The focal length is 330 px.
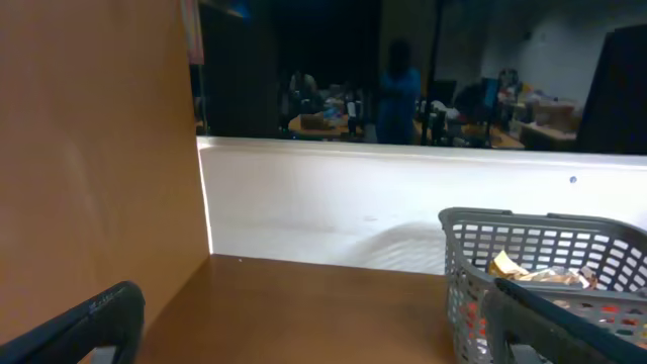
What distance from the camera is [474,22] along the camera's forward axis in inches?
32.71

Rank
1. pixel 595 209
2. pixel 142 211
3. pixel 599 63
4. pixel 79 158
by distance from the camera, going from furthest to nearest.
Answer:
1. pixel 595 209
2. pixel 599 63
3. pixel 142 211
4. pixel 79 158

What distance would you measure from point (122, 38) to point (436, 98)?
76.1 centimetres

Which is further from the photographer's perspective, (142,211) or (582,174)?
(582,174)

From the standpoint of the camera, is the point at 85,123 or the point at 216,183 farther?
the point at 216,183

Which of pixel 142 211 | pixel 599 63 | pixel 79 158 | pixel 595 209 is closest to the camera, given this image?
pixel 79 158

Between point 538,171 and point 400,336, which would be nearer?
point 400,336

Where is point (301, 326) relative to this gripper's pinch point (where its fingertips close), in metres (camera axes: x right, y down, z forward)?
(-0.054, 0.317, 0.706)

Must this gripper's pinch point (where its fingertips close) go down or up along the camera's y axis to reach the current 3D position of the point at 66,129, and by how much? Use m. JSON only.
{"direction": "up", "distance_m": 0.124}

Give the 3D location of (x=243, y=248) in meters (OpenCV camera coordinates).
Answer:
(-0.265, 0.214, 1.073)

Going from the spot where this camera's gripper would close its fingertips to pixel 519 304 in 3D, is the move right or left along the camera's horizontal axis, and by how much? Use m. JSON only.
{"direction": "right", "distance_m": 0.045}

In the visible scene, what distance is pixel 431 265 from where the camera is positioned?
100.0cm

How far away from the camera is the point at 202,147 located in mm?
984

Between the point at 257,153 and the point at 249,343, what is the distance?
1.649 feet

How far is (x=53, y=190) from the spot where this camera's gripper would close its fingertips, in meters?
0.62

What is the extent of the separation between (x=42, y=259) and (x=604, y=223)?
1126mm

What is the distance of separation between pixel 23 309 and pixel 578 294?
863 millimetres

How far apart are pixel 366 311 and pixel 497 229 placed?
0.39 meters

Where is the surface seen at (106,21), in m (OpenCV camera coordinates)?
(-0.420, -0.311, 0.627)

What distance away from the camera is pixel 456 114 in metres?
0.90

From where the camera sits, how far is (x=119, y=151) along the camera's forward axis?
26.59 inches

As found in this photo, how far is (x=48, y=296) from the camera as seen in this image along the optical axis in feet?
1.74

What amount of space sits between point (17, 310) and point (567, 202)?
3.926ft

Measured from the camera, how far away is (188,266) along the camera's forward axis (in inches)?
37.71

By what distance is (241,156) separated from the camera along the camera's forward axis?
971 millimetres

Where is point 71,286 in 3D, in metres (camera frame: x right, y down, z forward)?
(-0.446, 0.183, 0.572)

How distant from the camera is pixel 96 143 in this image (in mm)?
614
